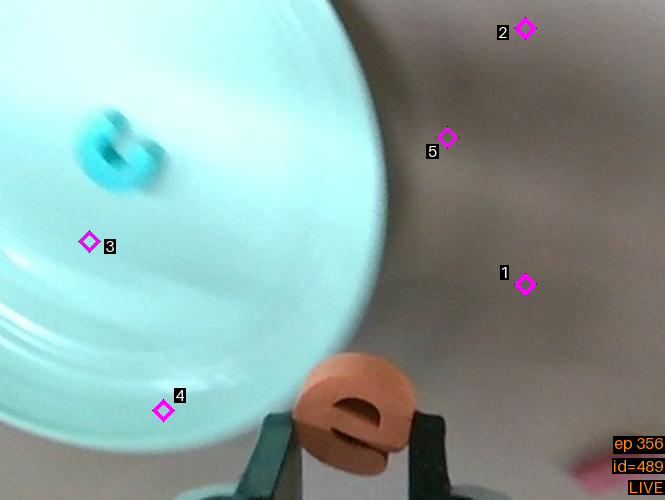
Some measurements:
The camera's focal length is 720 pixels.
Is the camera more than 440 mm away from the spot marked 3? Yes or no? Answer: no
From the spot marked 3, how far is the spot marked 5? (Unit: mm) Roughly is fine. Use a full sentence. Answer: The segment joining the spot marked 3 and the spot marked 5 has a length of 123 mm.
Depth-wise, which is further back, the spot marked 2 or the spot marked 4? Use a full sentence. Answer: From the camera's viewpoint, the farther of the spot marked 2 and the spot marked 4 is the spot marked 4.
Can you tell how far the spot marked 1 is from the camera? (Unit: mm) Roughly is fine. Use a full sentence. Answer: The spot marked 1 is at a depth of 216 mm.
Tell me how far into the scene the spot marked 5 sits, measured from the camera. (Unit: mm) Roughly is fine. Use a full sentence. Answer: The distance from the camera to the spot marked 5 comes out to 202 mm.
